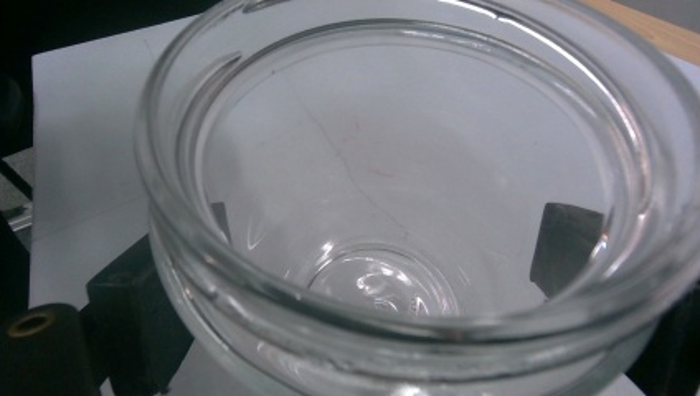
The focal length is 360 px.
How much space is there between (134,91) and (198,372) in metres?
0.261

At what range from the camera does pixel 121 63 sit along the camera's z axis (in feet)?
1.136

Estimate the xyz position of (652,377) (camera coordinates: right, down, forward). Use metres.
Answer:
(0.057, 0.034, 0.067)

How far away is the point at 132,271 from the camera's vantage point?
0.206 feet

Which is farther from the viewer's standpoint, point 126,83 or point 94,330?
point 126,83

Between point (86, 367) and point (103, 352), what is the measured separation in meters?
0.011

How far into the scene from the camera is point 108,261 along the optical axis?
211 millimetres

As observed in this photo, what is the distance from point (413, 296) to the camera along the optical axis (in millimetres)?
185

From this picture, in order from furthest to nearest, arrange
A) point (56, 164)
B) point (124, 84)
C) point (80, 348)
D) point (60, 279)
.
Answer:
point (124, 84) > point (56, 164) > point (60, 279) > point (80, 348)

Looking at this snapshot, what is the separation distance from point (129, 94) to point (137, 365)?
0.323 metres

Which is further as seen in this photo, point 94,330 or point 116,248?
point 116,248

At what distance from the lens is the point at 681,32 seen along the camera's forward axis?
341mm

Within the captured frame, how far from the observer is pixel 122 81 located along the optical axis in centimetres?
32.8

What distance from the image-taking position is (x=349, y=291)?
187 millimetres

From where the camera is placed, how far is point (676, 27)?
34.6cm

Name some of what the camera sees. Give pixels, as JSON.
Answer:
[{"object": "clear glass jar", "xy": [397, 205]}]

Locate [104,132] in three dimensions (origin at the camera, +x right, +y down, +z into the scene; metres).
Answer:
(-0.196, -0.052, 0.285)

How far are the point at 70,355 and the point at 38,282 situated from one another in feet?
0.685
